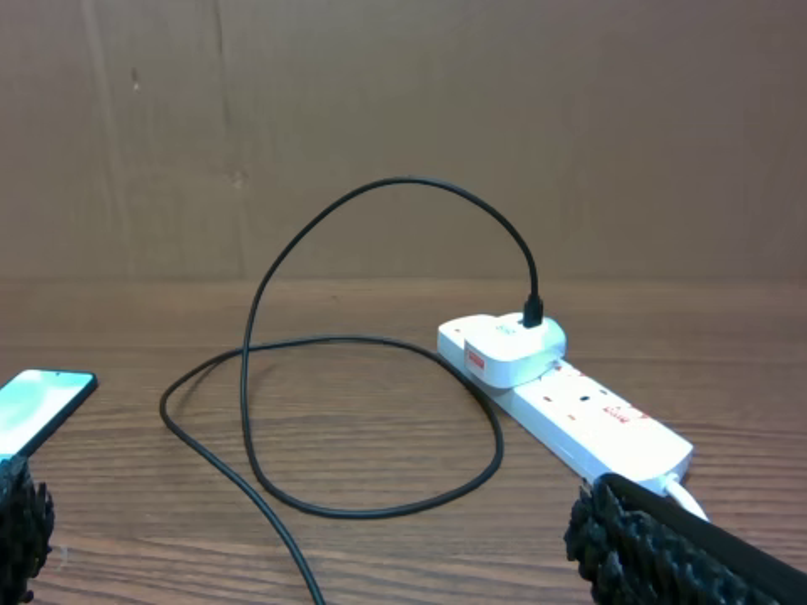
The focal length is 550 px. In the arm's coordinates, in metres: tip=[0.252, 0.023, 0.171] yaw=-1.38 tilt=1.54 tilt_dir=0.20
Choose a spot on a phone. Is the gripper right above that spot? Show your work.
Phone: pixel (2, 431)
Where the gripper would land: below the picture
Offset right in the picture ≈ -0.250 m
Offset up in the picture ≈ 0.244 m
Picture right, in the arm's axes = (cos(yaw), sin(yaw)) = (cos(-1.38), sin(-1.38)) = (0.190, -0.982)
Picture up, in the arm's axes = (-sin(yaw), cos(yaw)) = (0.982, 0.190)
Move = offset right × picture right + offset up × picture up = -0.250 × (0.190, -0.982) + 0.244 × (0.982, 0.190) = (0.192, 0.292) m
New position = tip + move = (0.252, 0.023) + (0.192, 0.292) = (0.444, 0.315) m
Length of the move = √(0.192² + 0.292²) = 0.349 m
Lined up (within 0.02 m)? 0.349 ≥ 0.02, so no
